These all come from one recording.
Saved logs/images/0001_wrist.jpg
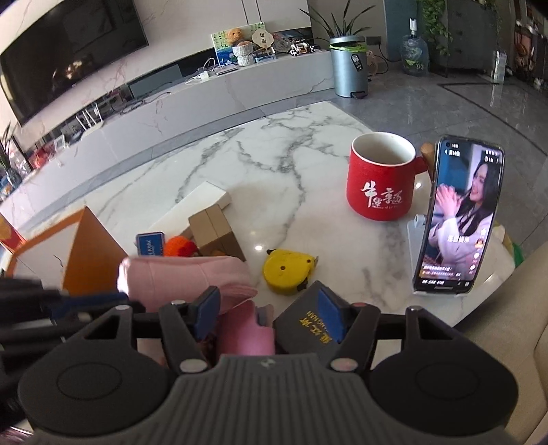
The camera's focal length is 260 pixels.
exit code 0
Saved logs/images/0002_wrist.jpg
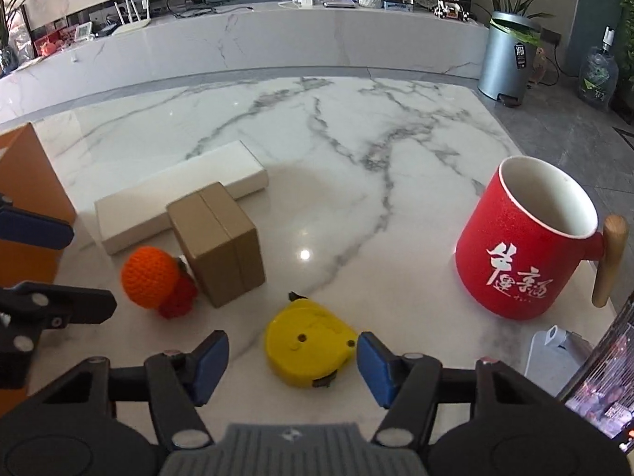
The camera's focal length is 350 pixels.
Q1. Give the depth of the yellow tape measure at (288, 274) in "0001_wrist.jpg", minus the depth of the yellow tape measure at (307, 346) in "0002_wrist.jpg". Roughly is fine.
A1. 0.07m

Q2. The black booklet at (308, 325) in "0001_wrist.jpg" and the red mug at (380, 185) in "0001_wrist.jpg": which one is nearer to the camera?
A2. The black booklet

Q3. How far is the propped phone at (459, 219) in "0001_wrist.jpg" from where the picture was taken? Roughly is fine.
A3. 0.19m

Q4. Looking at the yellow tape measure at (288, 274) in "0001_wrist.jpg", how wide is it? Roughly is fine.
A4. 0.05m

